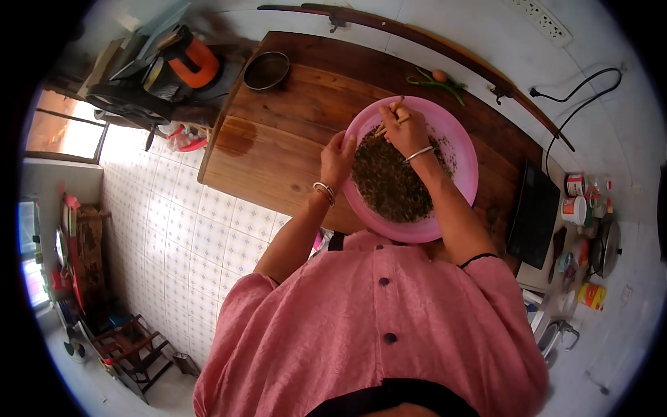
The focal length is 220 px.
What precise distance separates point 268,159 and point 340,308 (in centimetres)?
47.6

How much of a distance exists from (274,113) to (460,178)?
1.793 feet

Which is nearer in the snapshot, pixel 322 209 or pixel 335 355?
pixel 335 355

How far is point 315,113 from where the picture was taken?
0.556 meters

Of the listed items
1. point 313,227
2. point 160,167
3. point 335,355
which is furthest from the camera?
point 160,167

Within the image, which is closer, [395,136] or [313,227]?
[395,136]

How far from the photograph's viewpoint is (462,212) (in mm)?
310

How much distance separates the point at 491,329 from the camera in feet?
0.548

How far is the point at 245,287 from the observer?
0.286m

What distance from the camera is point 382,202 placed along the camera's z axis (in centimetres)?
53.6

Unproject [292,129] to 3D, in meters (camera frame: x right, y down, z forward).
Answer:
(-0.157, -0.236, 0.557)

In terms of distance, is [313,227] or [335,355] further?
[313,227]

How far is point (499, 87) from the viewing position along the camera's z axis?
0.464 metres

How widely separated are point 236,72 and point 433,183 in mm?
812

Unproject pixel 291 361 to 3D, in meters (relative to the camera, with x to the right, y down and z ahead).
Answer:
(-0.055, 0.142, 0.165)

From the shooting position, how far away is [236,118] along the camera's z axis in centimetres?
54.7

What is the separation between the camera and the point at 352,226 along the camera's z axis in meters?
0.584

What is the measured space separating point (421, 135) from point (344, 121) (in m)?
0.296

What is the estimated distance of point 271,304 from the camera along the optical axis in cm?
24.0

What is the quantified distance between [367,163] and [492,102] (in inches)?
21.91

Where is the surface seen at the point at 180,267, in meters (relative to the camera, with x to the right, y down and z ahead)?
(-1.397, 0.448, 1.328)

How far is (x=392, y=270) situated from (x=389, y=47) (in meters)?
0.670

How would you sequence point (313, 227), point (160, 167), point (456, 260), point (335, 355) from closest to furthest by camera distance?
point (335, 355) < point (456, 260) < point (313, 227) < point (160, 167)
